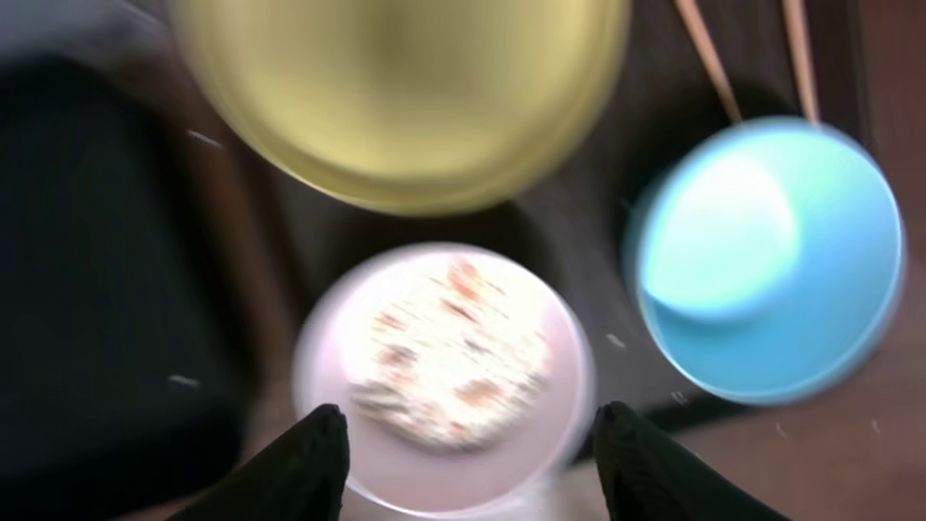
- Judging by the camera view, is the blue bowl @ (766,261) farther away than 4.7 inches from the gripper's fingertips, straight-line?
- Yes
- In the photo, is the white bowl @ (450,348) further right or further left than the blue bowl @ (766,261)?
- Left
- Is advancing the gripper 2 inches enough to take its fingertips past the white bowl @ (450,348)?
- No
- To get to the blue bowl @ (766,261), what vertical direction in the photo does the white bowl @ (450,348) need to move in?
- Up
